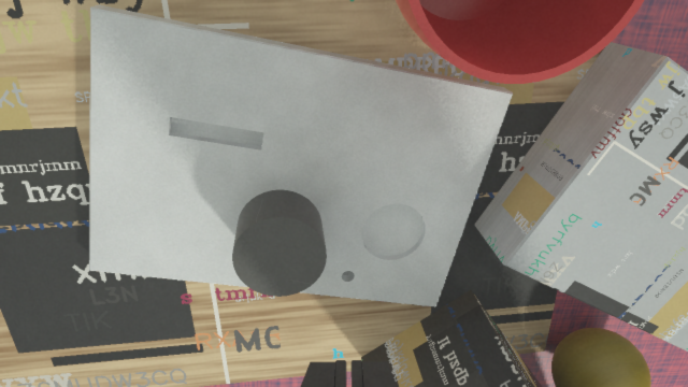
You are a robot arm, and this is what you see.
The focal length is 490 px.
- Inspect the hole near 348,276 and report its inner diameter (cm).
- 0.5cm
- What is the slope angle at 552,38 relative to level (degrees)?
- 85°
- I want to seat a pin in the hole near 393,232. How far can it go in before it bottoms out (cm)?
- 0.3cm
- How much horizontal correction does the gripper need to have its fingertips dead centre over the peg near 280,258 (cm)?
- 1.7cm
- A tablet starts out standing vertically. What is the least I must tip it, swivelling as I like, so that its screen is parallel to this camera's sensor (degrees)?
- 64°
